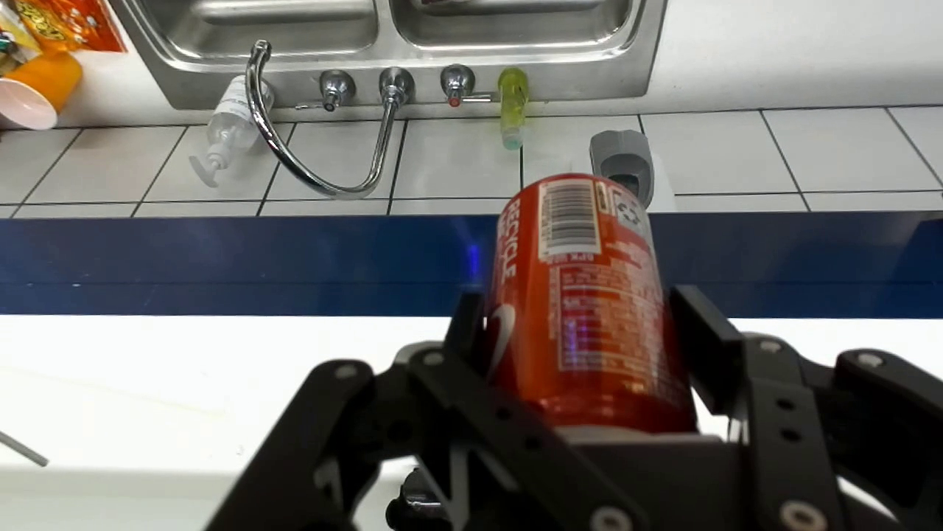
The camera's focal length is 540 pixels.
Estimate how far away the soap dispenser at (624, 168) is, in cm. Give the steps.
True span ≈ 7.9 cm
Edges: (591, 168), (653, 168)
Apparent span = 653 - 591 = 62 px
Depth = focal length * true span / apparent span = 540 * 7.9 / 62 = 68.8 cm
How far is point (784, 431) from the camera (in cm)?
8.8
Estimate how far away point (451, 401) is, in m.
0.099
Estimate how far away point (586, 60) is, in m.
0.856
